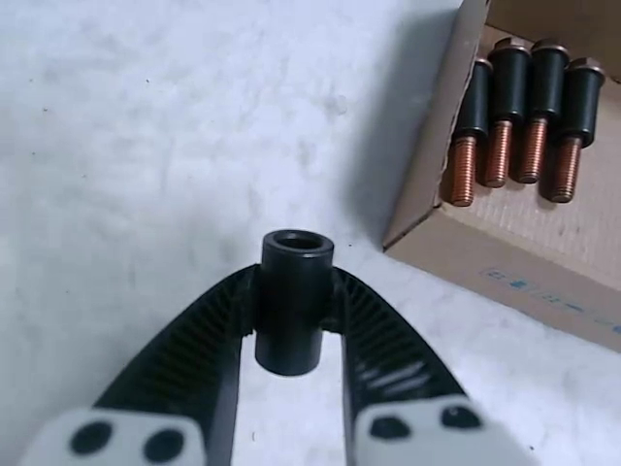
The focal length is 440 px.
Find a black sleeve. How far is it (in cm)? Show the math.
Pixel: (293, 306)
Edges: (257, 301), (330, 304)
Size in the image = √((330 − 257)² + (304 − 301)²) = 73 px
Physical size ≈ 2.1 cm
Depth = focal length × physical size ÷ size in the image = 440 × 2.1 ÷ 73 = 12.7 cm
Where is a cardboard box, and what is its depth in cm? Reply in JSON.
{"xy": [456, 244], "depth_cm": 15.4}
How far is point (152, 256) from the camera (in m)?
0.174
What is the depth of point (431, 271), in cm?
18.5
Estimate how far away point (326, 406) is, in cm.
16.2
